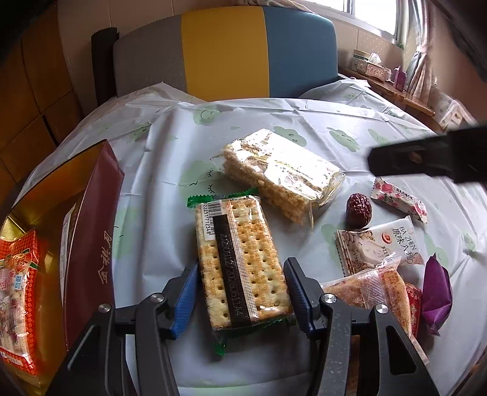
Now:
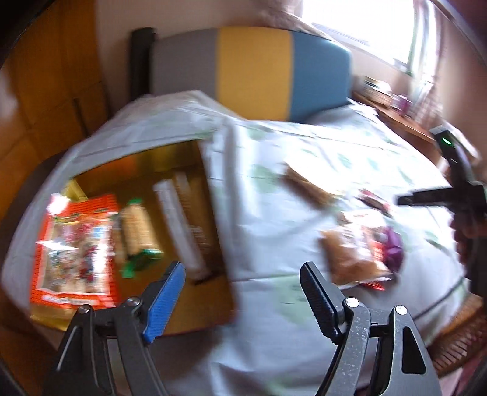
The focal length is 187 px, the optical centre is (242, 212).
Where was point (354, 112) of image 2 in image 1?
[345, 86]
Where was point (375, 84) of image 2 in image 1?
[365, 57]
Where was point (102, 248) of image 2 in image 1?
[21, 302]
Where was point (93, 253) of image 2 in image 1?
[14, 308]
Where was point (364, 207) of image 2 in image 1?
[382, 217]
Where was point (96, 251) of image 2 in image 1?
[16, 305]
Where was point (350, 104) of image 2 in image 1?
[340, 78]
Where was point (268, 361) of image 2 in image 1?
out of view
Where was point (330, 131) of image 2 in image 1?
[315, 103]
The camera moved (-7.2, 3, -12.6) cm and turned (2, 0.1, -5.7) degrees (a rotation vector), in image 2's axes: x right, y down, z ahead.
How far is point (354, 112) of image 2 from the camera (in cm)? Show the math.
Match in image 1: (345, 86)
Lens distortion: too large to triangulate
Depth by eye ≈ 74.9 cm
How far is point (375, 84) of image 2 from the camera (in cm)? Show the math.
Match in image 1: (365, 57)
Lens distortion: too large to triangulate
Depth by eye ≈ 79.6 cm
